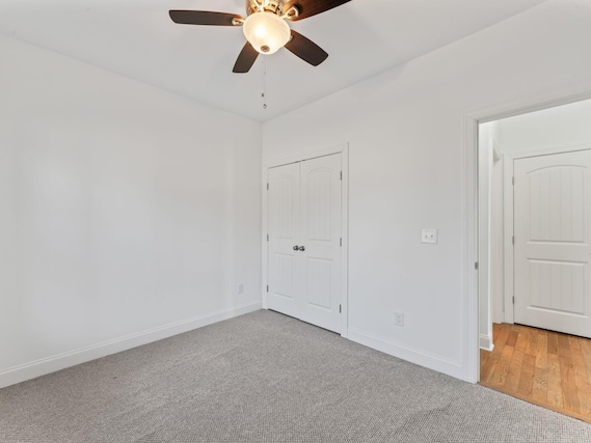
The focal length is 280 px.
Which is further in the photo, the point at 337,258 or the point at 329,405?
the point at 337,258

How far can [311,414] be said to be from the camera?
5.95 ft

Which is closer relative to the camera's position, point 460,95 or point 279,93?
point 460,95

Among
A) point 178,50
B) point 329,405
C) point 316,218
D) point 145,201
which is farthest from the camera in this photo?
point 316,218

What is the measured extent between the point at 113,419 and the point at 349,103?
328 centimetres

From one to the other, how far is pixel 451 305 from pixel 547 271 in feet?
6.38

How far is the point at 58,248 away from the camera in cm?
227

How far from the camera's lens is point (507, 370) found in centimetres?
243

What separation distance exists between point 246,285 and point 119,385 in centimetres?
187

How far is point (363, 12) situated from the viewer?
6.31ft

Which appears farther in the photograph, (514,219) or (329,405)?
(514,219)

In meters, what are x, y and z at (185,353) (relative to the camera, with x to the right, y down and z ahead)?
(-1.05, 1.25, 2.59)

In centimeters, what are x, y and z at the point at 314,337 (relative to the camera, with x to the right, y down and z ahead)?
(19, 125, 301)

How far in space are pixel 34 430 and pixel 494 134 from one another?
4.79 metres

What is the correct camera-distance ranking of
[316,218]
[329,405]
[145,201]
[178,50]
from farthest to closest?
[316,218] > [145,201] > [178,50] > [329,405]

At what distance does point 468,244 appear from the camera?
2239mm

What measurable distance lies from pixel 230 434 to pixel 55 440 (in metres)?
0.98

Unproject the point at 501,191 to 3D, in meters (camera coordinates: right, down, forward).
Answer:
(2.52, -0.37, 3.60)

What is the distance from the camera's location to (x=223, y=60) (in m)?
2.44

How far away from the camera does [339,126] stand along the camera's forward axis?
3.09m

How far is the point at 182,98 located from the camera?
10.2 feet

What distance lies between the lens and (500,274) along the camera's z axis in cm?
360

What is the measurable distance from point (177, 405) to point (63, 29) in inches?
112
